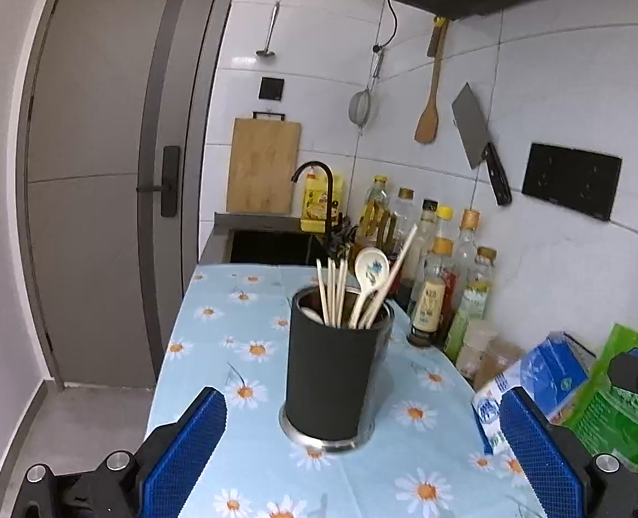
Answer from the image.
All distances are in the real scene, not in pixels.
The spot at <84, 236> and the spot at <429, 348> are 1399 mm apart.
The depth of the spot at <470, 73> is 602 mm.
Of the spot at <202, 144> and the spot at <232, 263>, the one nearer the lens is the spot at <232, 263>.
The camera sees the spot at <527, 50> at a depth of 434 mm.
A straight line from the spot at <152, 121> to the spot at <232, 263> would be 723 mm long.
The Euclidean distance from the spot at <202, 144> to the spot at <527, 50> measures 1112 mm.
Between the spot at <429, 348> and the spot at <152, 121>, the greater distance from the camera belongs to the spot at <152, 121>.
